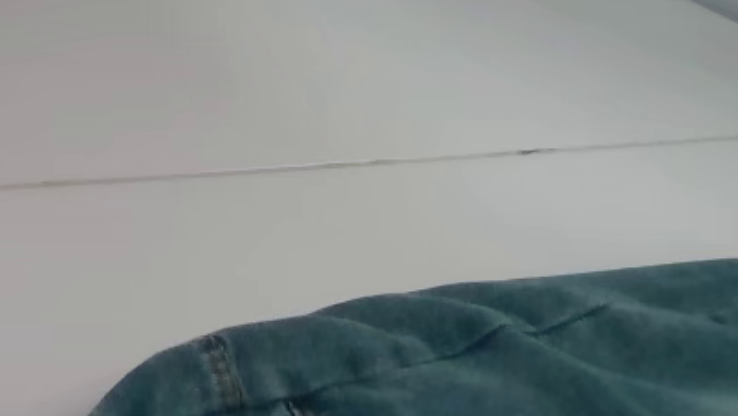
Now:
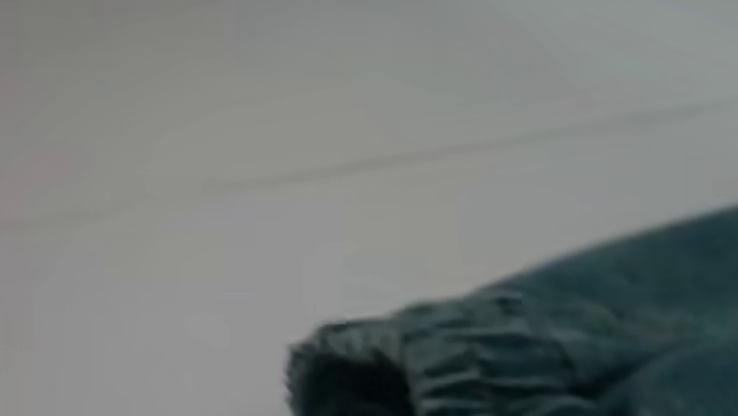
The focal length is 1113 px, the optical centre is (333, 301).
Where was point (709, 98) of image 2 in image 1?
[406, 155]
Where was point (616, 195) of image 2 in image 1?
[306, 256]
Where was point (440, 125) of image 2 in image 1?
[141, 150]
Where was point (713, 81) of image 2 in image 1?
[412, 136]
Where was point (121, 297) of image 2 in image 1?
out of view
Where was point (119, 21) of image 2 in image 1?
out of view
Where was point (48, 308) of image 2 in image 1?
out of view
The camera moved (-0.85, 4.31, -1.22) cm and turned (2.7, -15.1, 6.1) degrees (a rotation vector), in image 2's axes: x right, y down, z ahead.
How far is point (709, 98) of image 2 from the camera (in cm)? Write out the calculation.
Match in image 1: (406, 155)
Lens distortion: small
Without the rotation = (406, 155) rotated by (-2.7, 15.1, -6.1) degrees = (697, 179)
Shift in y = 179 − 98 = 81 px
Pixels from centre = 179 − 301 = -122 px
Depth = (focal length × move down − pixels from centre × move ahead) / shift = (1113 × 4.31 − (-122) × (-1.22)) / 81 = (4797.03 − 148.84) / 81 = 4648.19 / 81 = 57.4 cm
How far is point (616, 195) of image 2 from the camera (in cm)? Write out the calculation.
Match in image 1: (306, 256)
Lens distortion: small
Without the rotation = (306, 256) rotated by (-2.7, 15.1, -6.1) degrees = (602, 295)
Shift in y = 295 − 195 = 100 px
Pixels from centre = 295 − 301 = -6 px
Depth = (focal length × move down − pixels from centre × move ahead) / shift = (1113 × 4.31 − (-6) × (-1.22)) / 100 = (4797.03 − 7.32) / 100 = 4789.71 / 100 = 47.9 cm
